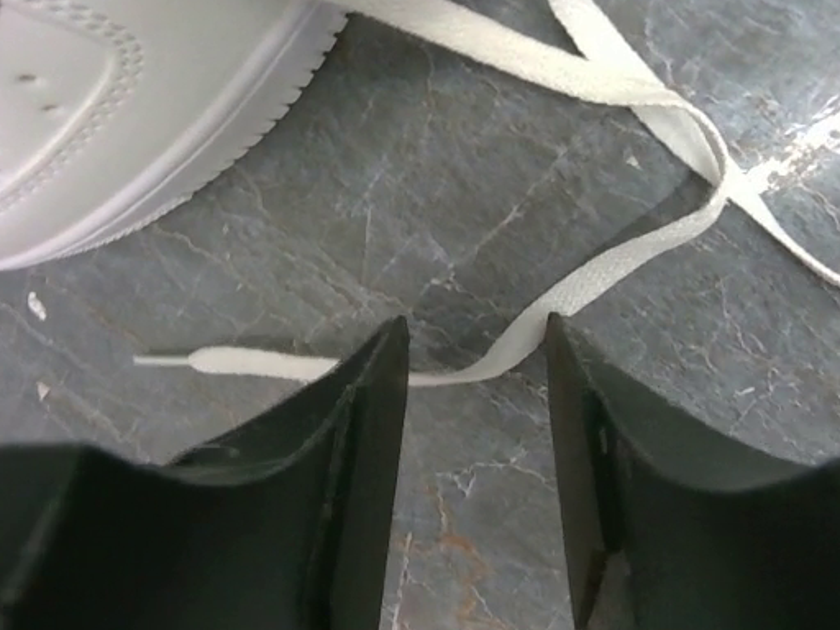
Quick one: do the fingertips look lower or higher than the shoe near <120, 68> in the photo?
lower

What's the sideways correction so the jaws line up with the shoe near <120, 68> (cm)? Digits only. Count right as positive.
-5.5

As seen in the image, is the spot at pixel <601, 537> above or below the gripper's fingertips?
below

